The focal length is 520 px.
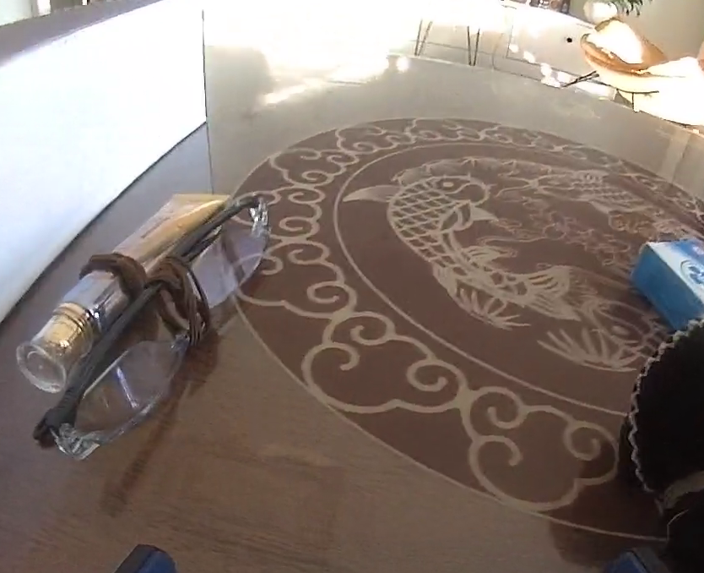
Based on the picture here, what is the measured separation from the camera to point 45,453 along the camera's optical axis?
5.73 inches

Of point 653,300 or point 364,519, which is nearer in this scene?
point 364,519

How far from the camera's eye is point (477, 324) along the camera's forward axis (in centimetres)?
20.3

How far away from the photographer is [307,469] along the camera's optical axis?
14.8 centimetres

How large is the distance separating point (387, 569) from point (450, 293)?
0.12 meters

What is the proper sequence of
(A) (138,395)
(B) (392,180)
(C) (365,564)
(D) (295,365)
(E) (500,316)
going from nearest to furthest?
1. (C) (365,564)
2. (A) (138,395)
3. (D) (295,365)
4. (E) (500,316)
5. (B) (392,180)

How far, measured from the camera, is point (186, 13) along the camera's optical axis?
285mm

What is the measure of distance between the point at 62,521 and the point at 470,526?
124 mm

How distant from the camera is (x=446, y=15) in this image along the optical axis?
7.922 ft

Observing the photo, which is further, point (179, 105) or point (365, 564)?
point (179, 105)

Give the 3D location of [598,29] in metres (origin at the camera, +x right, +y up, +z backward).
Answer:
(0.979, 1.139, -1.815)

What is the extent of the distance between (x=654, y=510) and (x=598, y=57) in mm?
2009

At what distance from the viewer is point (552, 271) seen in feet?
0.78

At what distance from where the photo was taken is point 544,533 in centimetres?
13.3

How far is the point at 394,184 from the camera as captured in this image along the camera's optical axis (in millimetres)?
292

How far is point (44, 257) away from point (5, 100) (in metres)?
0.08

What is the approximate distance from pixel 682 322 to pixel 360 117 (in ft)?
0.87

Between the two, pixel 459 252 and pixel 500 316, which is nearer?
pixel 500 316

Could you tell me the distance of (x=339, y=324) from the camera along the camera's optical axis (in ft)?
0.65

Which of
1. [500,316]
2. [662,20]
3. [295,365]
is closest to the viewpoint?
[295,365]

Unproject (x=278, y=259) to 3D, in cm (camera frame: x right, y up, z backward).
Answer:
(-3.2, 1.3, -23.0)

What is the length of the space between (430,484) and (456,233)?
14.2cm

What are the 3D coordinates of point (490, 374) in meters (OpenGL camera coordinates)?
(0.050, -0.031, -0.182)
